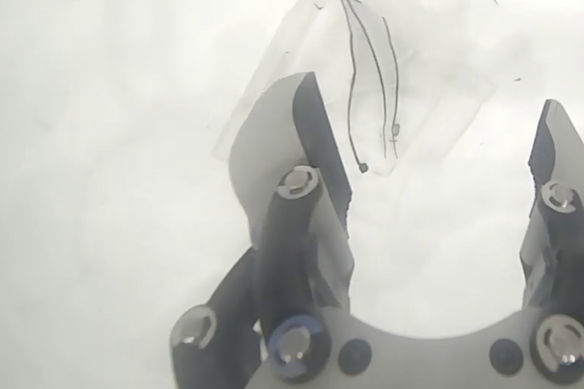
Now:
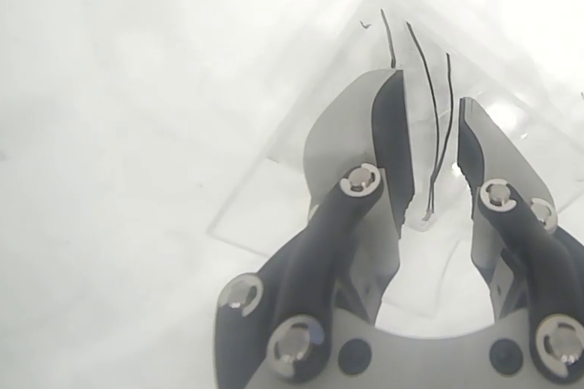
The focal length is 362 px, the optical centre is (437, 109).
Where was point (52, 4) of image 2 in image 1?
[79, 1]
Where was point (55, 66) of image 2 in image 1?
[84, 50]
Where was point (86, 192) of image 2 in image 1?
[115, 158]
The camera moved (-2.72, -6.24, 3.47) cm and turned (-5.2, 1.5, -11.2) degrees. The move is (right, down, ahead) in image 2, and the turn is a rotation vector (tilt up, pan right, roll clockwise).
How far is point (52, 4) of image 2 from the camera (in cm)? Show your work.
Match in image 1: (79, 1)
Lens distortion: too large to triangulate
Depth by eye: about 11.6 cm
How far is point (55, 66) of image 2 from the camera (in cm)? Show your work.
Match in image 1: (84, 50)
Lens distortion: too large to triangulate
Depth by eye: about 12.6 cm
